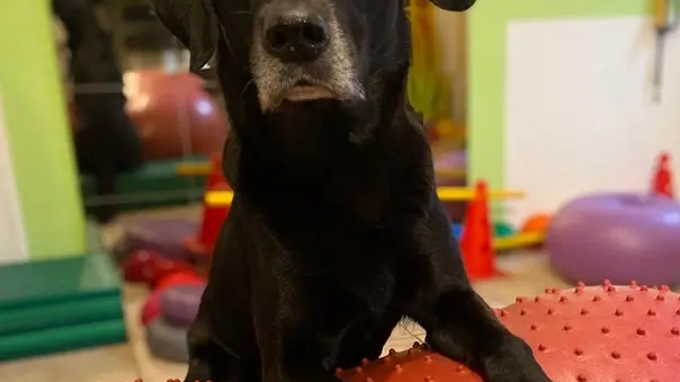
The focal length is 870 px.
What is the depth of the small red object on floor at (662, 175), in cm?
400.0
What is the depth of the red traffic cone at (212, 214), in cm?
328.1
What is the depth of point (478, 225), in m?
3.383
